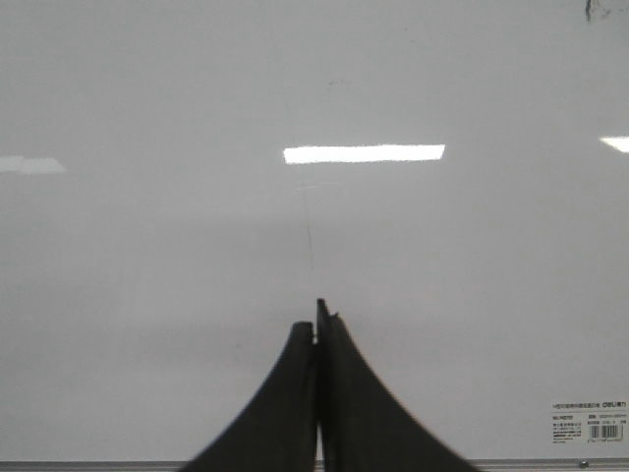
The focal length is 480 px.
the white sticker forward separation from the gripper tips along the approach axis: 15 cm
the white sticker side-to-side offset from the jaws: 18 cm to the right
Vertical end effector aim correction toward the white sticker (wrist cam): Down
